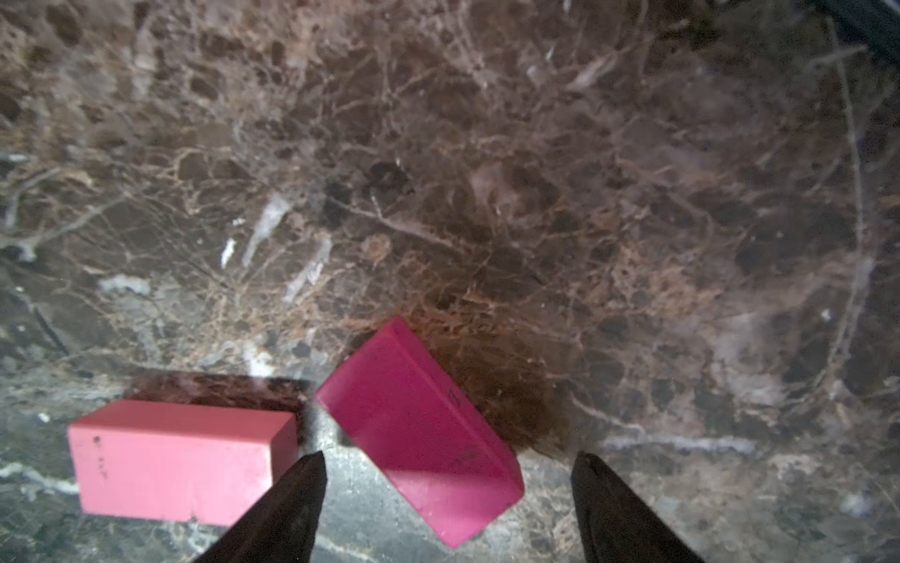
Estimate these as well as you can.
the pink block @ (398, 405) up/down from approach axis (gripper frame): 0.9 inches up
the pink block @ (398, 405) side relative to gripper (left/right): Left
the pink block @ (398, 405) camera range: 3.4 inches
